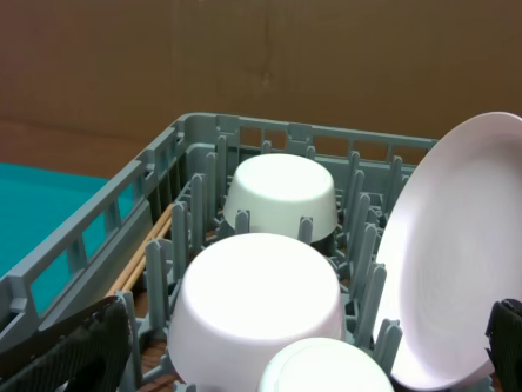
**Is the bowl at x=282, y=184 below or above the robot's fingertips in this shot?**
In the shot, the bowl at x=282, y=184 is above the robot's fingertips.

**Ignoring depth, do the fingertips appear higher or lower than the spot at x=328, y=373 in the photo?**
In the photo, the fingertips appear higher than the spot at x=328, y=373.

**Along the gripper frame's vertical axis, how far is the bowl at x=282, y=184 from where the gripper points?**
You'd move 3.2 inches down.

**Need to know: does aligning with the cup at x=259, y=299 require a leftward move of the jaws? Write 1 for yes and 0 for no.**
1

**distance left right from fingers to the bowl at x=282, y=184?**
Roughly 1.0 inches left for the bowl at x=282, y=184.

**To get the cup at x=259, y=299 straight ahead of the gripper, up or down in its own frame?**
Shift down.

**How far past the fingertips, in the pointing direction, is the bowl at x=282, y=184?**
9.9 inches forward.

